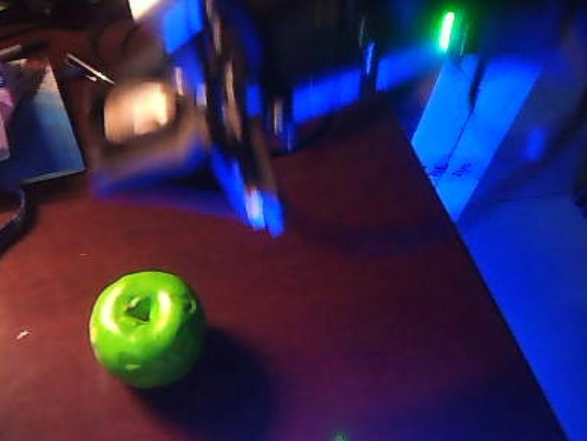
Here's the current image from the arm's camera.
Input: Jaw opening for the green apple? (in centimeters) Answer in a sentence.
Output: It measures about 7.9 centimeters.
Input: The green apple — depth? (in centimeters) Answer in a sentence.
Output: The green apple sits about 46.3 centimeters away.
